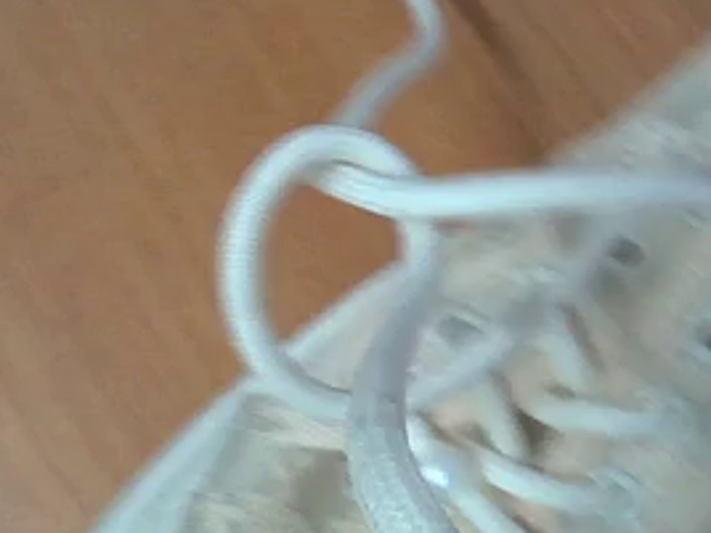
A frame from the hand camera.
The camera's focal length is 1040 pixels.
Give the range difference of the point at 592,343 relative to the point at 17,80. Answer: -3.7 in.
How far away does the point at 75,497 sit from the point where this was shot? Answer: 9.2 in.
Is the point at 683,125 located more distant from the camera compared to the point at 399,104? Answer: No.
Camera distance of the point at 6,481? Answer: 9.3 in.
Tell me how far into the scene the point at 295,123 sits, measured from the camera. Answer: 10.1 in.
